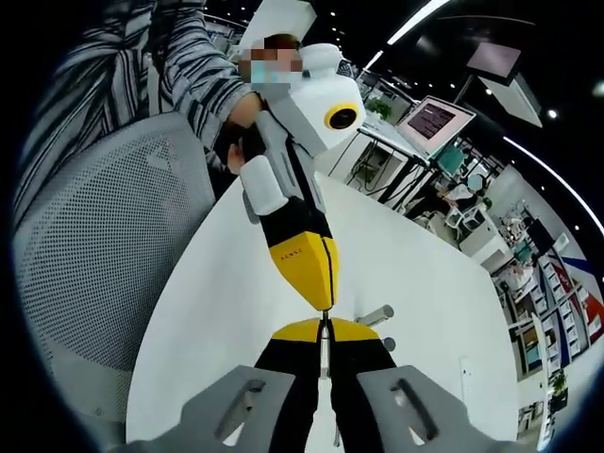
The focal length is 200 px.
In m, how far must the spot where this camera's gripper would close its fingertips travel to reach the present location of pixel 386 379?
0.08

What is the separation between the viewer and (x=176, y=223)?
0.24 m

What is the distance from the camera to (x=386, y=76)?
3.65 meters

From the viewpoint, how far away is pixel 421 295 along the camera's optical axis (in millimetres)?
377

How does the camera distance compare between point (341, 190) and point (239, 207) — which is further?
point (341, 190)

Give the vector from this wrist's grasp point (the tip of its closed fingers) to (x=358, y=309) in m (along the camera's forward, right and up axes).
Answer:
(0.166, 0.066, -0.060)

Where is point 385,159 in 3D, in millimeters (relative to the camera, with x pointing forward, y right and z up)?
(2310, 911, 914)

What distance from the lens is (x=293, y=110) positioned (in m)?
0.12

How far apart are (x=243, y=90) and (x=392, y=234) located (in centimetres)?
45.8

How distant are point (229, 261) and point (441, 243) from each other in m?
0.67

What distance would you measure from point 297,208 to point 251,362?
183mm

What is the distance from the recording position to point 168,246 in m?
0.23

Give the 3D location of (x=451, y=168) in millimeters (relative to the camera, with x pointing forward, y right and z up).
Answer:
(1354, 1178, 535)

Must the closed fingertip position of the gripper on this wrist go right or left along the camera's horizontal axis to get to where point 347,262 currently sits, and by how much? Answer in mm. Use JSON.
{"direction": "right", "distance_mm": 57}

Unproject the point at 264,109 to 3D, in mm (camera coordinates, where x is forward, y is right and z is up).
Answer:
(120, -35, 87)

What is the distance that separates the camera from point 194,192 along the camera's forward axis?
0.27 m

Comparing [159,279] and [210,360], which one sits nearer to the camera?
[210,360]

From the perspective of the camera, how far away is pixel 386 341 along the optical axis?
197mm

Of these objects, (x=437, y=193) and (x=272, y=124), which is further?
(x=437, y=193)

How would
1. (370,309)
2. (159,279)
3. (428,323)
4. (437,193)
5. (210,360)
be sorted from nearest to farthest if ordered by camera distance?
(210,360)
(159,279)
(370,309)
(428,323)
(437,193)

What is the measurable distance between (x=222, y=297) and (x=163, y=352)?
10.4cm

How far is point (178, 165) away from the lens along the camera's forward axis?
0.23m

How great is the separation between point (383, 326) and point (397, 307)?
6.0 centimetres

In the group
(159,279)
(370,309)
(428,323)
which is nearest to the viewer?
(159,279)

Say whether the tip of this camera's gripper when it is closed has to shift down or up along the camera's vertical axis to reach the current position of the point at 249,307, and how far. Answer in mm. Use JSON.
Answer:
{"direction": "down", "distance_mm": 32}

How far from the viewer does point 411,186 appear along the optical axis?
169.1cm

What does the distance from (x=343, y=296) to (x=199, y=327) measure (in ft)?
0.69
